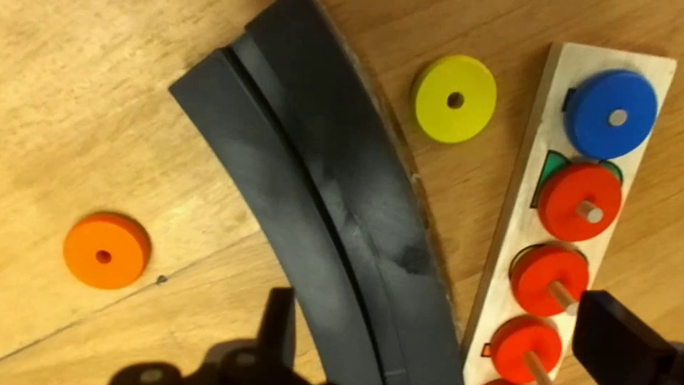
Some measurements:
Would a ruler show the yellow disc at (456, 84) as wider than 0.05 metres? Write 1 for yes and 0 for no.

0

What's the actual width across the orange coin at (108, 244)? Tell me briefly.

The width of the orange coin at (108, 244) is 0.039 metres.

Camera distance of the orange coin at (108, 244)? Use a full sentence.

The orange coin at (108, 244) appears at a camera distance of 0.244 metres.

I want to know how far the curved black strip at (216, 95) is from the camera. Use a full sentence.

Relative to the camera, the curved black strip at (216, 95) sits at a depth of 0.199 metres.

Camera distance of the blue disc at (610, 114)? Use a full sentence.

Seen from the camera, the blue disc at (610, 114) lies at a depth of 0.223 metres.

